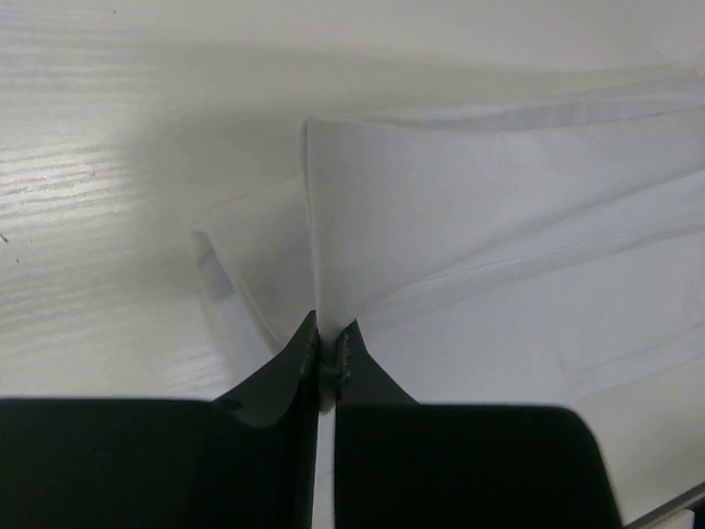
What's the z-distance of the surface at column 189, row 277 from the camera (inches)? 7.3
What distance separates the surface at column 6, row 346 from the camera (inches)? 6.5
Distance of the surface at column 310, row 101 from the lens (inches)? 7.5
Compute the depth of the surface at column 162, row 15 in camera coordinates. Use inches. 6.5
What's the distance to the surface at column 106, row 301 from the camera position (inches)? 6.9
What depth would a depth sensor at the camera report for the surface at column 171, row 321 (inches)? 7.3
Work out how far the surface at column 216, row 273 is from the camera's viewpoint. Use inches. 7.4
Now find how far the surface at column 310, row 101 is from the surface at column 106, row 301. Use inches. 4.6
